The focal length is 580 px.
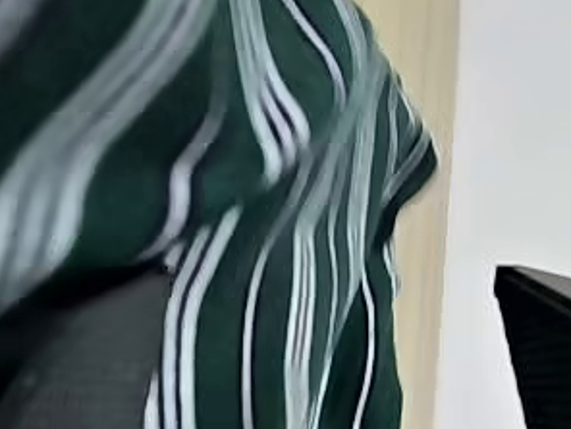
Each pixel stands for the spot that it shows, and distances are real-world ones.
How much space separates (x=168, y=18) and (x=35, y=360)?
55 mm

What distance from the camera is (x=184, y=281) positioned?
0.105 metres

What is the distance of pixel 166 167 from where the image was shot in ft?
0.317

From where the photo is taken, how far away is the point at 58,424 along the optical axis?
0.218 feet

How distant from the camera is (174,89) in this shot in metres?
0.095

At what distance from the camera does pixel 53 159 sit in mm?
78

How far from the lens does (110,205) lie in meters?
0.087

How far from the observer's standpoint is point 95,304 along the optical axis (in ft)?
0.247

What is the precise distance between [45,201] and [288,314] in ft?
0.256

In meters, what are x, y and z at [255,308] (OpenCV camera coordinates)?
(-0.007, 0.021, 0.127)

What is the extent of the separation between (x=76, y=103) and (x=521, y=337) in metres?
0.074

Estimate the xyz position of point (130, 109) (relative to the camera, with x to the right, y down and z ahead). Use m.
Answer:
(-0.023, -0.016, 0.088)

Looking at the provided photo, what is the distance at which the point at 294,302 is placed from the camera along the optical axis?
5.77 inches

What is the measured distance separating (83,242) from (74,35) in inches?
1.09

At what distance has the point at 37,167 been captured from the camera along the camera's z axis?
0.250ft

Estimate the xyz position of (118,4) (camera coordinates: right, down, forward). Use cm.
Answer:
(-2.3, -2.9, 8.3)

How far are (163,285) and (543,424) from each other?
59 mm
